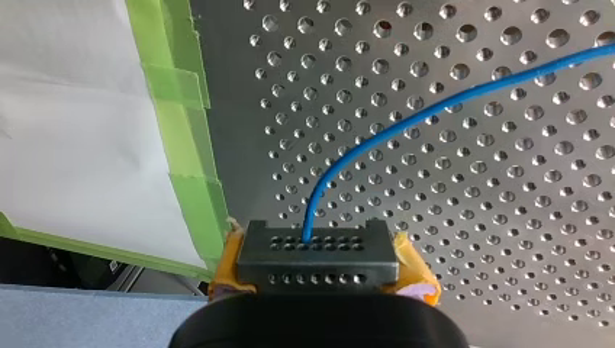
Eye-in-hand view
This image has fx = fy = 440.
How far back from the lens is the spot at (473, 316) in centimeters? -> Approx. 35.9 cm
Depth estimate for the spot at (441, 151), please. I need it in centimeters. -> Approx. 26.1 cm
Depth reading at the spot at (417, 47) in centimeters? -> Approx. 22.3 cm
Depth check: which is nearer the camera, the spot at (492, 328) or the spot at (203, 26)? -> The spot at (203, 26)
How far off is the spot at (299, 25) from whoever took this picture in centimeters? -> Approx. 23.3 cm
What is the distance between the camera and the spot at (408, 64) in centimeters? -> Approx. 23.1 cm
